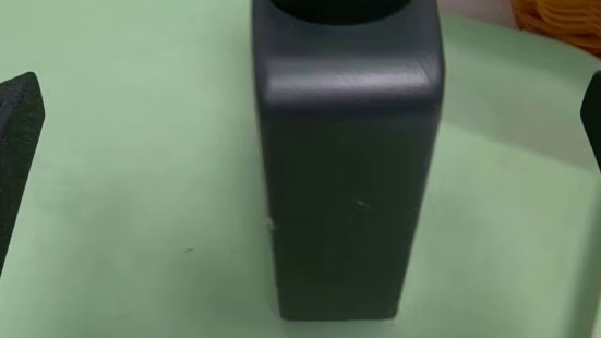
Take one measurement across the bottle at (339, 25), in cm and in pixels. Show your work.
Actual span ≈ 3.4 cm
Opposite edges: (252, 32), (438, 19)
Apparent span = √((438 - 252)² + (32 - 19)²) = 186 px
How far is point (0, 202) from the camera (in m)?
0.096
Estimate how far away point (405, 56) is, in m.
0.125
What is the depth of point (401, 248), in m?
0.166
